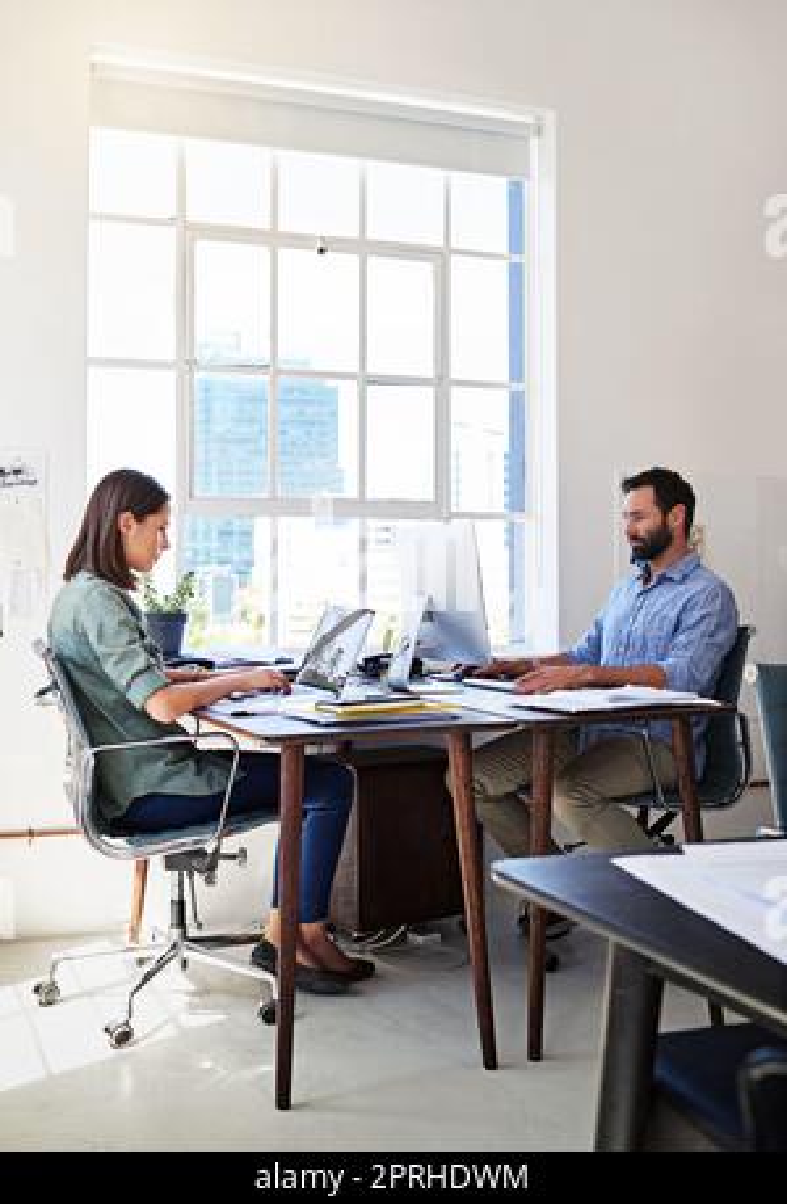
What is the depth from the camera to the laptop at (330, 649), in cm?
336.3
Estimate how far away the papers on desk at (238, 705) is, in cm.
311.5
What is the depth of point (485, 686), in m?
3.63
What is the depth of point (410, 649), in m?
3.51
